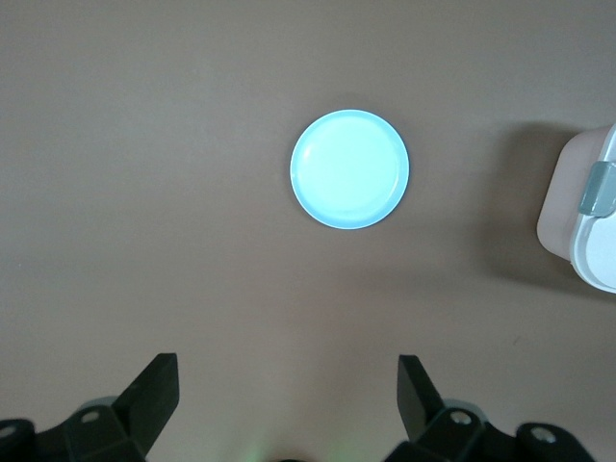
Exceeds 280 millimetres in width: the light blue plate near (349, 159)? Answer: No.
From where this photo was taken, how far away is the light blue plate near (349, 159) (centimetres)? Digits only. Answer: 59.5
